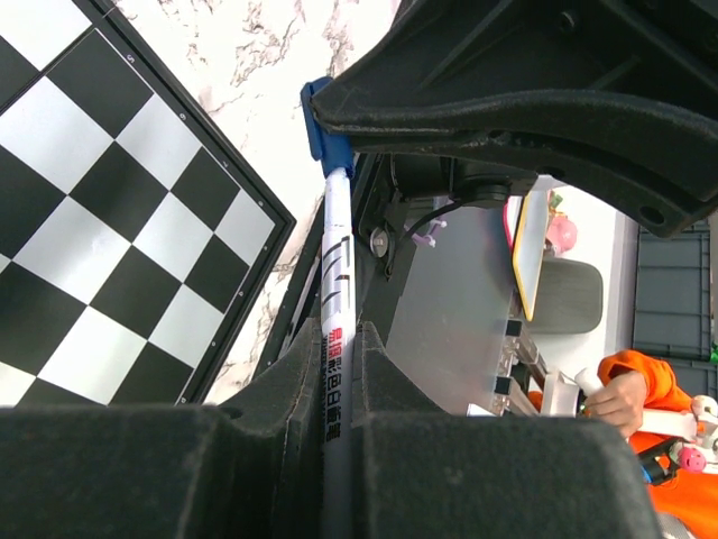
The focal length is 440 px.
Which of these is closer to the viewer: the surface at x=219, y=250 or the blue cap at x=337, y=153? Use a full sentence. Of the surface at x=219, y=250 and the blue cap at x=337, y=153, nearest the camera position is the blue cap at x=337, y=153.
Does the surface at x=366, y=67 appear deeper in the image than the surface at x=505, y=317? no
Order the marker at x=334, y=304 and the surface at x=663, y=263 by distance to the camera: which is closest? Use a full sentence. Of the two, the marker at x=334, y=304 and the surface at x=663, y=263, the one nearest the camera is the marker at x=334, y=304.
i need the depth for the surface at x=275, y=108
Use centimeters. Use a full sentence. The camera sees the surface at x=275, y=108 at a depth of 32.4 centimetres.
